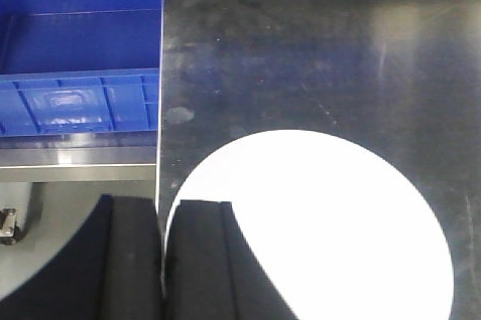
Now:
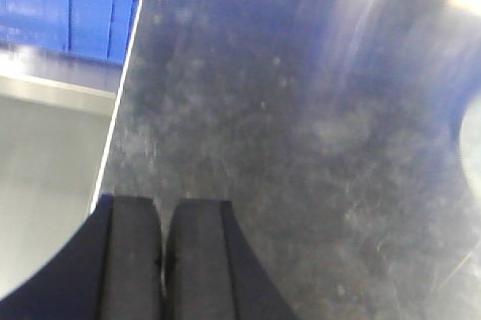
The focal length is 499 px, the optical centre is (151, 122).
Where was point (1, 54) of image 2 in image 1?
[57, 147]
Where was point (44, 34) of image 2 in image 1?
[90, 119]
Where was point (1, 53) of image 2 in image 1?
[57, 146]
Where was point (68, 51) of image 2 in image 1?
[113, 131]
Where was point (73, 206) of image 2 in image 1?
hidden
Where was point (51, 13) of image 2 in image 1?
[91, 102]
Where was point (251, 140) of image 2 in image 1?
hidden
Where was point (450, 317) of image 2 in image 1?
out of view
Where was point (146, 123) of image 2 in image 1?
hidden
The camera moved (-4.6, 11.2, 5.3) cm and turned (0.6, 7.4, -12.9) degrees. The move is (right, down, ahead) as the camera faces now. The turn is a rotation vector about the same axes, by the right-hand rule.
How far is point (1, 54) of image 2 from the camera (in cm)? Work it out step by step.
Same point in image 1: (57, 147)
Lens distortion: small
With the camera's turn undone = (57, 147) rotated by (-0.6, -7.4, 12.9) degrees = (-15, 123)
Shift in y = 123 − 54 = 69 px
Pixels from centre = 123 − 122 = 1 px
Depth = (focal length × move down − pixels from centre × move ahead) / shift = (499 × 11.2 − 1 × 5.3) / 69 = (5588.8 − 5.3) / 69 = 5583.5 / 69 = 80.9 cm
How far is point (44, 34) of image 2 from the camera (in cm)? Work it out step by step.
Same point in image 1: (90, 119)
Lens distortion: small
With the camera's turn undone = (90, 119) rotated by (-0.6, -7.4, 12.9) degrees = (25, 103)
Shift in y = 103 − 34 = 69 px
Pixels from centre = 103 − 122 = -19 px
Depth = (focal length × move down − pixels from centre × move ahead) / shift = (499 × 11.2 − (-19) × 5.3) / 69 = (5588.8 − (-100.7)) / 69 = 5689.5 / 69 = 82.5 cm
